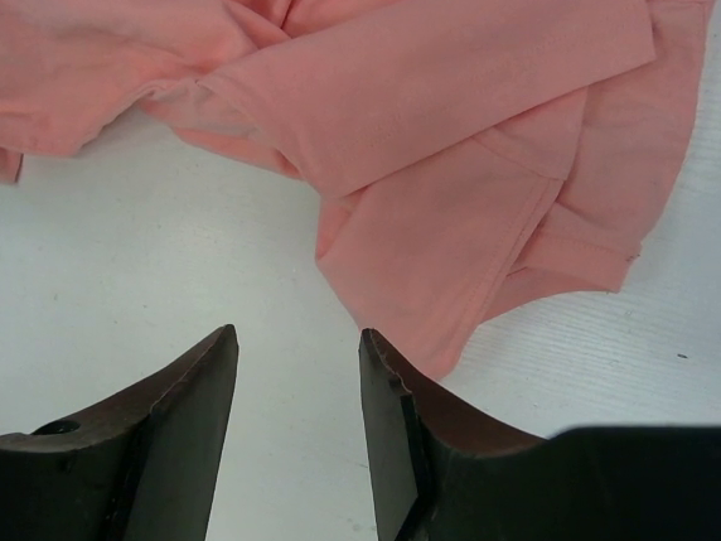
Which way is the cloth at (444, 139) from the fingertips, left or right, and how far? Use a full sentence. The lateral move that lines the hand up with the cloth at (444, 139) is 0.069 metres to the right.
Estimate how much forward motion is left before the fingertips draw even with the cloth at (444, 139). Use a full sentence. Along the gripper's pointing direction, the cloth at (444, 139) lies ahead of the fingertips by 0.132 metres.
